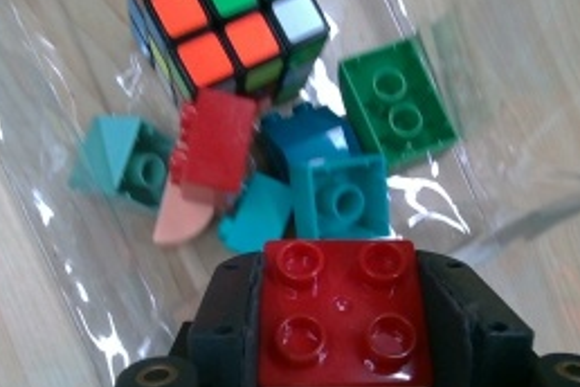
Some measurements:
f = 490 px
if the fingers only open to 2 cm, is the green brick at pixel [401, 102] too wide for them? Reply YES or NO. YES.
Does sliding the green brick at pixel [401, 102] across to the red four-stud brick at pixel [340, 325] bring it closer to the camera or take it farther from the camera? Closer.
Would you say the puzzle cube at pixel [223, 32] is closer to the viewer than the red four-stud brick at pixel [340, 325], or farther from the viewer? Farther.
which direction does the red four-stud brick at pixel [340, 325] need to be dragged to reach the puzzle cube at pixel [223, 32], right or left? Left.
